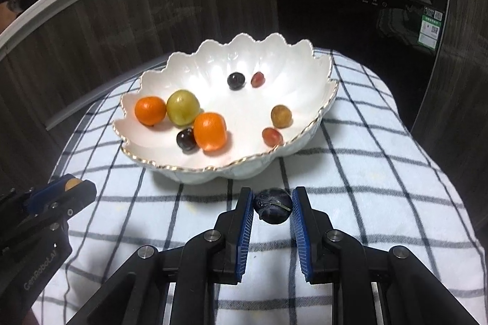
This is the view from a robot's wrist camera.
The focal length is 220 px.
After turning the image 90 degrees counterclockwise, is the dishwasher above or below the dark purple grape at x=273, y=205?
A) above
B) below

A

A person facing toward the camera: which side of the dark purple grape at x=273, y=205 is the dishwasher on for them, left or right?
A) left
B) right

A

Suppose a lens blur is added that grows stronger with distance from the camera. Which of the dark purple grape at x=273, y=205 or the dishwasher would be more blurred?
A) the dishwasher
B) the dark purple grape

A

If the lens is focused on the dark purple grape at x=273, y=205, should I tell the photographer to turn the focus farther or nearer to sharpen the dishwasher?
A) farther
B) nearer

A

